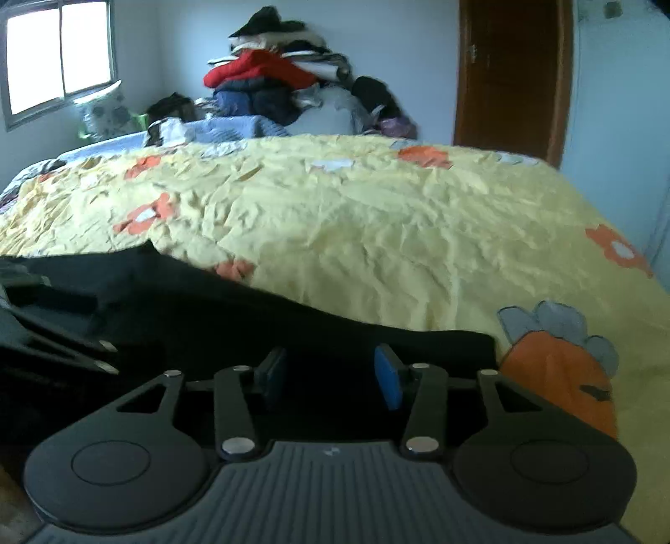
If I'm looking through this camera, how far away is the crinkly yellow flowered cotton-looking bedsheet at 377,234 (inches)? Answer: Close to 12.0 inches.
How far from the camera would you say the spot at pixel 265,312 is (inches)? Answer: The depth is 7.3 inches.
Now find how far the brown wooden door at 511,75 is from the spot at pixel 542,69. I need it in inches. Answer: 11.0 inches or so.
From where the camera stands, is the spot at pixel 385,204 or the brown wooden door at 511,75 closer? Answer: The spot at pixel 385,204, by the look of it.
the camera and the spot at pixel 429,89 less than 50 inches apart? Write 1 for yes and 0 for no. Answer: 0
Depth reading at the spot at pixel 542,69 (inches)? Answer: I'd estimate 57.9 inches.
